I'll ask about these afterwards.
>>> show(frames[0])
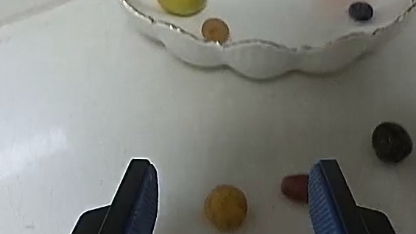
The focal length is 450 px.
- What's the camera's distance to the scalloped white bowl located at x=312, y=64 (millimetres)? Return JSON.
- {"estimate_mm": 322}
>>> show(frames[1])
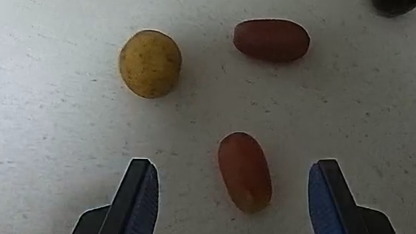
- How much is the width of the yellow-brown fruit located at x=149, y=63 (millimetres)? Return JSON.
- {"estimate_mm": 25}
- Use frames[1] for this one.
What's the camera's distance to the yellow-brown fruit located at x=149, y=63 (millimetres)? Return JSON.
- {"estimate_mm": 175}
